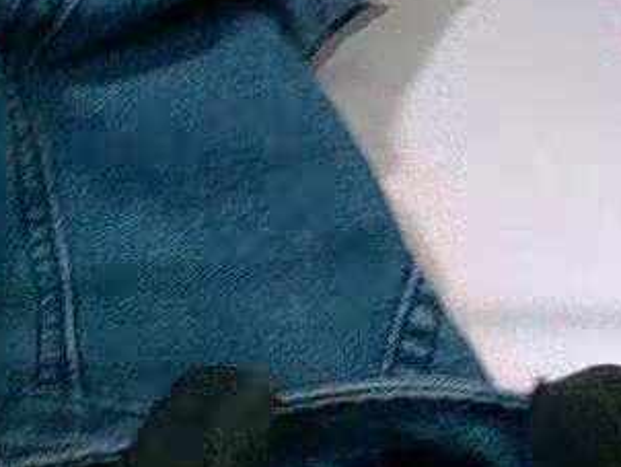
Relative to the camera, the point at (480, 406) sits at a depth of 13 cm.
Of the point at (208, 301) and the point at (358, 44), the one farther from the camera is the point at (358, 44).
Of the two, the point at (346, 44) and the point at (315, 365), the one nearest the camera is the point at (315, 365).
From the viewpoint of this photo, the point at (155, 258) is 19 cm away.
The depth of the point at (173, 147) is 20 cm.
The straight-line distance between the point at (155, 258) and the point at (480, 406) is 9 cm.
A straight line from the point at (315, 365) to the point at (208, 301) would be 3 cm long.
